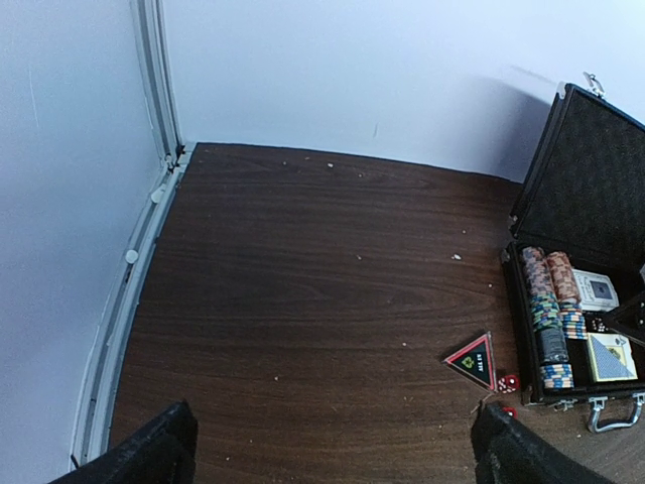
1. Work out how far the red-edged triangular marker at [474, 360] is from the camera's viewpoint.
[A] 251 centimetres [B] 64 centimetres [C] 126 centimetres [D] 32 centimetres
[D] 32 centimetres
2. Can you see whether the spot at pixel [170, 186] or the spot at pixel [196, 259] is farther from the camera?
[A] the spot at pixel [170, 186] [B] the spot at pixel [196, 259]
[A] the spot at pixel [170, 186]
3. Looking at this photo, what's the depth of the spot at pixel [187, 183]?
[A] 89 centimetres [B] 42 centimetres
[B] 42 centimetres
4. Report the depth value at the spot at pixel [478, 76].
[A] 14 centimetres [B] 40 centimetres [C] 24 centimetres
[B] 40 centimetres
